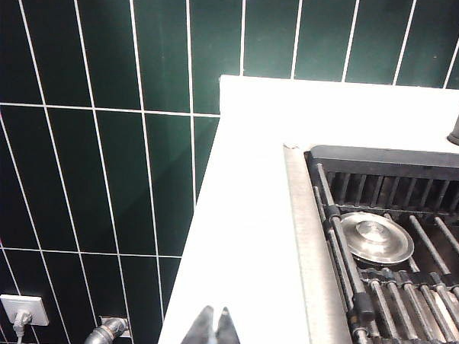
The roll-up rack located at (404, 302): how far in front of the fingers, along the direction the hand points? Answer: 16.4 centimeters
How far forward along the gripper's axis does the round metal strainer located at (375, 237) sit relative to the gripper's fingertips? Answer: 23.0 centimeters
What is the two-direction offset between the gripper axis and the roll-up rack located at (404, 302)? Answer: Right by 15.0 centimeters, down by 17.6 centimeters
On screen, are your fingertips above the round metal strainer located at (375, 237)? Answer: No
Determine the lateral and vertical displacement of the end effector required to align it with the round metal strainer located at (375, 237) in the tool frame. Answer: Right by 14.0 centimeters, down by 15.3 centimeters
